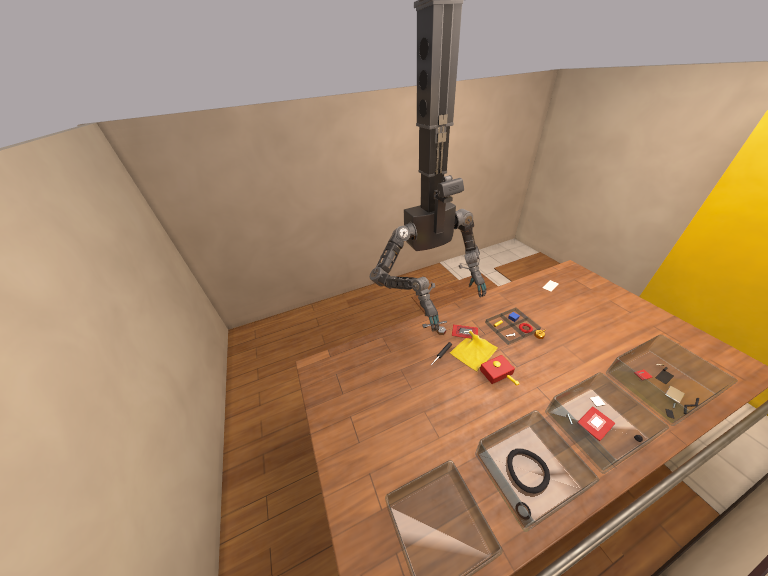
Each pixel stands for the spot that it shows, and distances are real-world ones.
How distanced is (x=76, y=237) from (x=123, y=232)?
403 millimetres

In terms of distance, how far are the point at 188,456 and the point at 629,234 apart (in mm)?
3863

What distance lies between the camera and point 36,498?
30.58 inches

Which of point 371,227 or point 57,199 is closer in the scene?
point 57,199

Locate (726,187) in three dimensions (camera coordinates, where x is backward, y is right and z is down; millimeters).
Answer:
(-1719, 2169, -636)

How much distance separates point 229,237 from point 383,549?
2.384 metres

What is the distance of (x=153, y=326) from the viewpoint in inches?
62.72

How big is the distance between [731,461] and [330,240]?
3.291m

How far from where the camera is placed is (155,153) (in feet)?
6.158

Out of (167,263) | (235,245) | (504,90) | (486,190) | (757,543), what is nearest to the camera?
(757,543)

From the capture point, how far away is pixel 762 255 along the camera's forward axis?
166.8 centimetres

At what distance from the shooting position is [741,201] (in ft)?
5.512

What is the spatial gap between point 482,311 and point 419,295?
59.5cm

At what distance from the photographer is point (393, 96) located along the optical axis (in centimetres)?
226.2

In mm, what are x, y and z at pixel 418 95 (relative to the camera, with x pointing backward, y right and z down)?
(-1451, 184, -1029)

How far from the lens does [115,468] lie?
1.054m

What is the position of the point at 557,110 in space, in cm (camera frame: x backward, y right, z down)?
(-283.2, 181.1, -185.2)

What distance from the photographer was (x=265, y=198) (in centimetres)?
231.1

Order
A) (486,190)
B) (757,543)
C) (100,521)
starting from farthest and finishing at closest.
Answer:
(486,190)
(757,543)
(100,521)

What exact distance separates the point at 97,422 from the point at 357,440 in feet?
3.319

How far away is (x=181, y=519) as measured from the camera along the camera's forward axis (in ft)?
4.311

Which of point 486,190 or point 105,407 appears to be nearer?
point 105,407

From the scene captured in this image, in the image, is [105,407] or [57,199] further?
[57,199]
